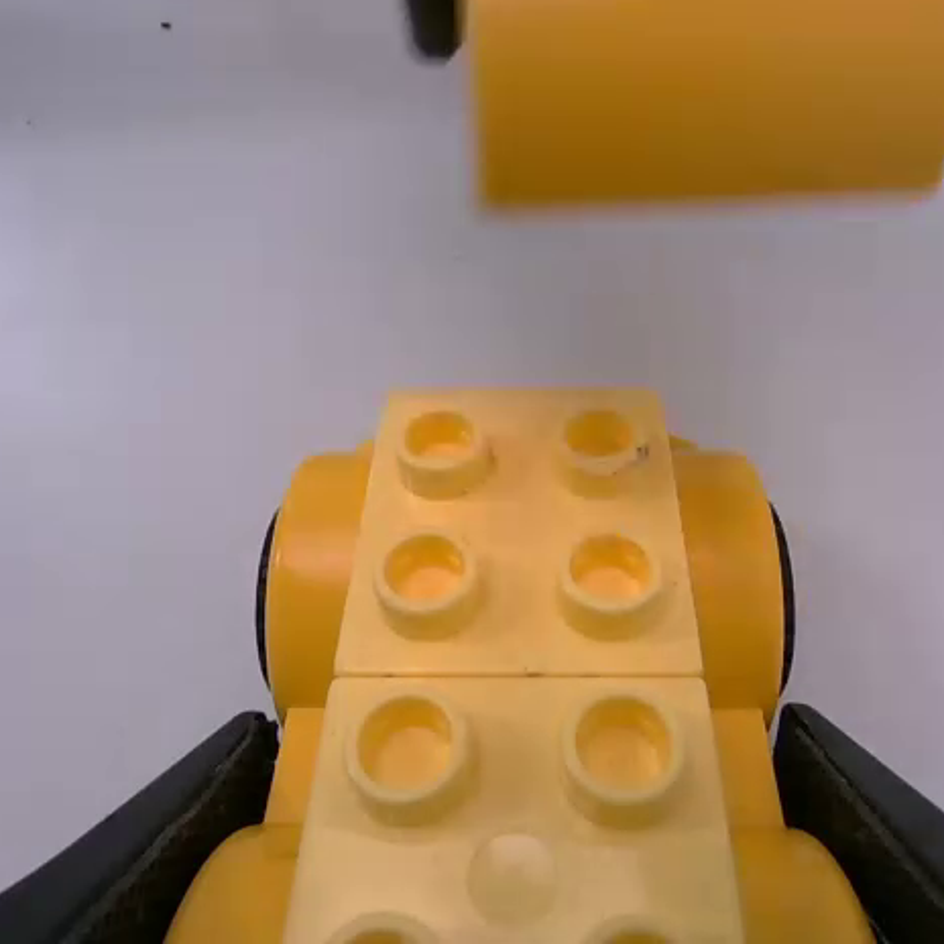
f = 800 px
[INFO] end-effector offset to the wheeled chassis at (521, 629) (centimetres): left 0 / up 3 / back 1
